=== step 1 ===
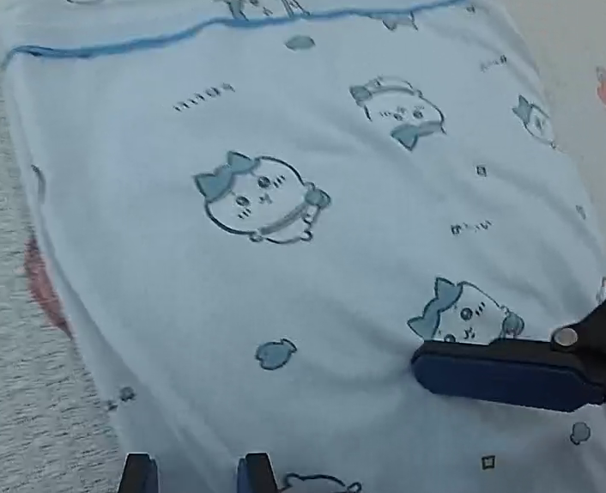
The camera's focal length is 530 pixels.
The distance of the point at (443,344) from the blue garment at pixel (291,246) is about 5.7 cm.
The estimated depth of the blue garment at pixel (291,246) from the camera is 17.0 cm.
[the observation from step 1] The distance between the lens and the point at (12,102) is 16.2 cm.
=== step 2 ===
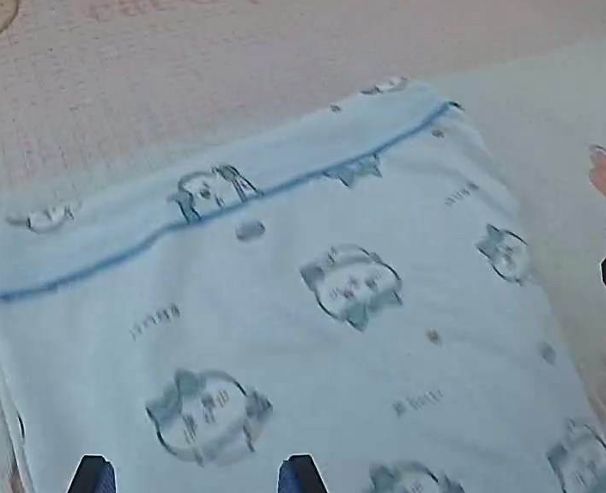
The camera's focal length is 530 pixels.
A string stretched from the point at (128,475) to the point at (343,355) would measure 9.6 cm.
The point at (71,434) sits 16.8 cm from the camera.
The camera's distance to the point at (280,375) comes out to 20.0 cm.
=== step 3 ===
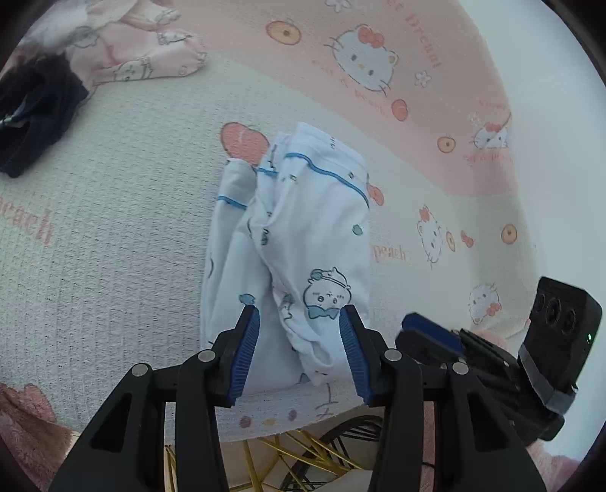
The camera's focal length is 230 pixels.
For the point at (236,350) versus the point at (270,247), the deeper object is the point at (270,247).
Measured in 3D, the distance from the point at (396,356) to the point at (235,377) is 5.8 cm.
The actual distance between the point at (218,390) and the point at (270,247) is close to 8.3 cm.
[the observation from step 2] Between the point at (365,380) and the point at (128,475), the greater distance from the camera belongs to the point at (365,380).
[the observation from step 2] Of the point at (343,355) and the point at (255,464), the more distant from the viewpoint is the point at (343,355).
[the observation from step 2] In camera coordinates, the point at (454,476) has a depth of 18.6 cm.
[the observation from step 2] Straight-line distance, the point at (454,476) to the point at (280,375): 8.0 cm.
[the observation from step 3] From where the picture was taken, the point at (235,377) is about 7.0 cm away.
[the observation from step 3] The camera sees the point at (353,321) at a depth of 10.1 cm.
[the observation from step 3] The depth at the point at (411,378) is 6.1 cm.
